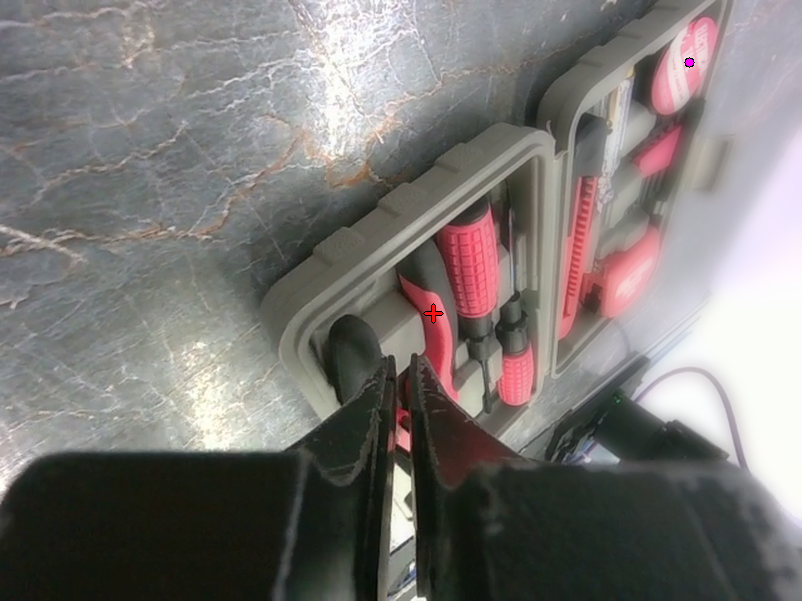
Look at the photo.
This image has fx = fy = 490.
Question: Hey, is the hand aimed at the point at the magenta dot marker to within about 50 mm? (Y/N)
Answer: N.

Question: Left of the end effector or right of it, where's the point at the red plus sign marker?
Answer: Right.

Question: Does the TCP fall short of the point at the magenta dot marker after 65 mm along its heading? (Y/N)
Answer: Y.

